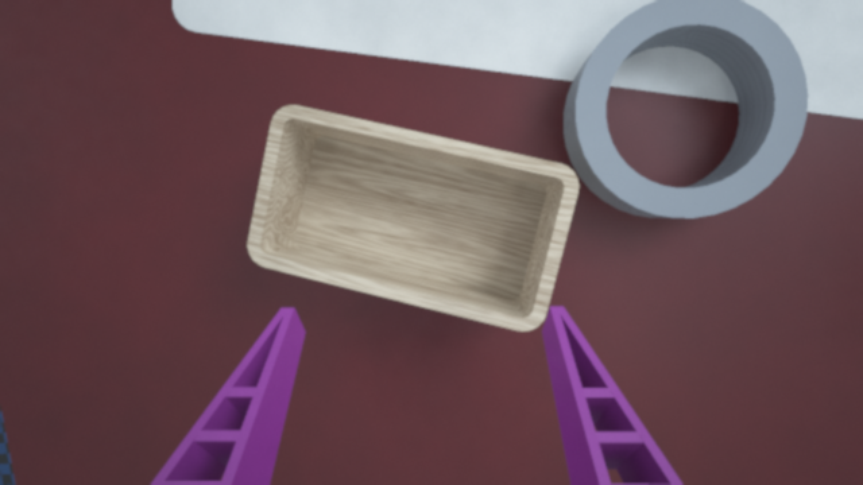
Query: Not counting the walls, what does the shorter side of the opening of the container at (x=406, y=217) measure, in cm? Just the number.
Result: 6
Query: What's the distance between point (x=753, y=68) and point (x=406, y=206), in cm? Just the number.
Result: 18
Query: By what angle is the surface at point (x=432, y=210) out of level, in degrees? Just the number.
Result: 0
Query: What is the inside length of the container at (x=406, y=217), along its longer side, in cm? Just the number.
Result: 13
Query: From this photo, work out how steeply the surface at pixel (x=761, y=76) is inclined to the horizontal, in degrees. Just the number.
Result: 90
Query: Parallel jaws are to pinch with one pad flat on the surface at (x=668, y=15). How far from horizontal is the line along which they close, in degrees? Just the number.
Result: 90
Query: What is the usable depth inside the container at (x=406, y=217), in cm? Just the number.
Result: 4
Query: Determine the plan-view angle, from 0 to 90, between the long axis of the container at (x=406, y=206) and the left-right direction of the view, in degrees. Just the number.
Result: 13
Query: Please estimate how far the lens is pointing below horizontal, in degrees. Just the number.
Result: 84
